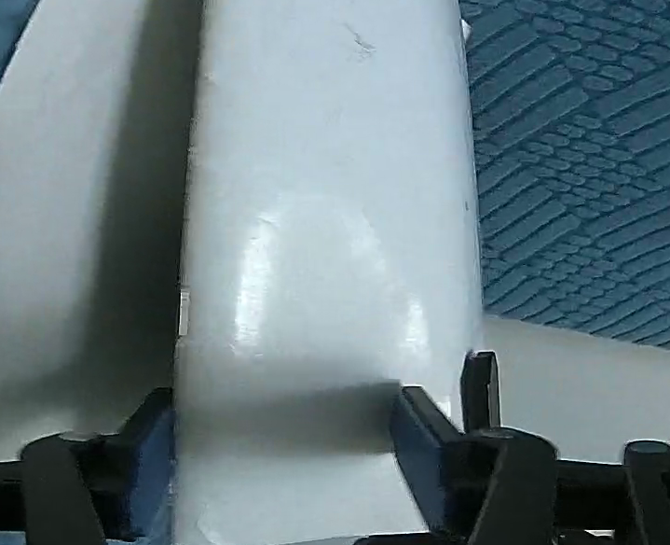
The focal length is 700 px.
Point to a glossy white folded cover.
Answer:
(323, 68)

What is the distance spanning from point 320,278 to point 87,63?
0.08 m

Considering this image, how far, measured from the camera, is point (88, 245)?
18.2cm

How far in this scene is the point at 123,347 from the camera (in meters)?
0.21

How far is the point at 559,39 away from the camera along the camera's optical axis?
0.27 meters

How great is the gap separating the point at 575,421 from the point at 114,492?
469 millimetres

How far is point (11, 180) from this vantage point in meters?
0.15

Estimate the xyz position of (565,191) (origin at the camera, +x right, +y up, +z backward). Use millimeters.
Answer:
(121, 42, -353)

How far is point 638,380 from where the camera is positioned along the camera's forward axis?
507mm

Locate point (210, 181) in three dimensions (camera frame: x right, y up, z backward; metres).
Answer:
(-0.025, 0.018, -0.140)

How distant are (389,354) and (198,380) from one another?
0.149 feet

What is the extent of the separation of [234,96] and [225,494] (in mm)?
83

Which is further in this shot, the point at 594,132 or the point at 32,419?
the point at 594,132

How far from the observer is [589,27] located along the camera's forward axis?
259 mm

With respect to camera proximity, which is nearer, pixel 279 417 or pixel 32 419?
pixel 279 417

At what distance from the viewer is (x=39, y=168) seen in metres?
0.16

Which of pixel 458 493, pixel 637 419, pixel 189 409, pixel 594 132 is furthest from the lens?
pixel 637 419

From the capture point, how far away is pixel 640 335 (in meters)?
0.43
